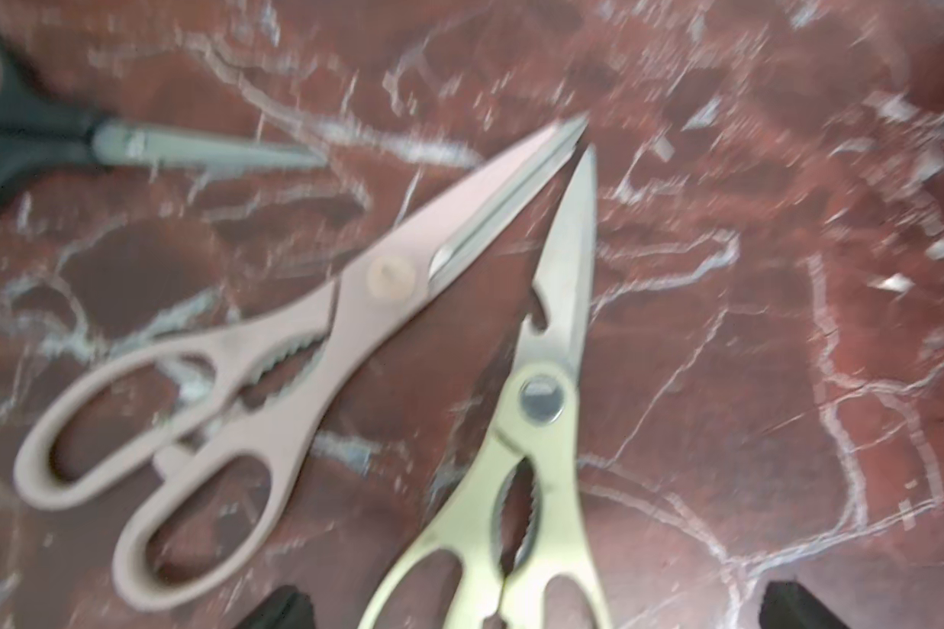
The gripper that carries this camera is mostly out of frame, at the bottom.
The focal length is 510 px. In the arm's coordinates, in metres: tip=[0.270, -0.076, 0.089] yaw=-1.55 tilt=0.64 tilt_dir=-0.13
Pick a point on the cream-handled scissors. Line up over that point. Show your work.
Cream-handled scissors: pixel (362, 305)
Spot straight below the gripper: (510, 514)
Gap right in the image ≈ -0.050 m
Gap up in the image ≈ 0.064 m
Image right, in the arm's axes = (cos(yaw), sin(yaw)) = (cos(-1.55), sin(-1.55)) = (0.021, -1.000)
Image up, in the arm's axes = (-sin(yaw), cos(yaw)) = (1.000, 0.021)
Move = gap right × image right + gap up × image up = -0.050 × (0.021, -1.000) + 0.064 × (1.000, 0.021) = (0.063, 0.051) m
Goal = tip + move = (0.270, -0.076) + (0.063, 0.051) = (0.333, -0.025) m
Length of the move = √(0.063² + 0.051²) = 0.081 m
Lined up to begin with (within 0.02 m)? 0.081 ≥ 0.02, so no
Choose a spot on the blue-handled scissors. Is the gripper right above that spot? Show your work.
Blue-handled scissors: pixel (26, 133)
Spot straight below the gripper: (510, 514)
Gap right in the image ≈ -0.162 m
Gap up in the image ≈ 0.117 m
Image right, in the arm's axes = (cos(yaw), sin(yaw)) = (cos(-1.55), sin(-1.55)) = (0.021, -1.000)
Image up, in the arm's axes = (-sin(yaw), cos(yaw)) = (1.000, 0.021)
Move = gap right × image right + gap up × image up = -0.162 × (0.021, -1.000) + 0.117 × (1.000, 0.021) = (0.114, 0.164) m
Goal = tip + move = (0.270, -0.076) + (0.114, 0.164) = (0.384, 0.088) m
Length of the move = √(0.114² + 0.164²) = 0.200 m
Lined up (within 0.02 m)? 0.200 ≥ 0.02, so no
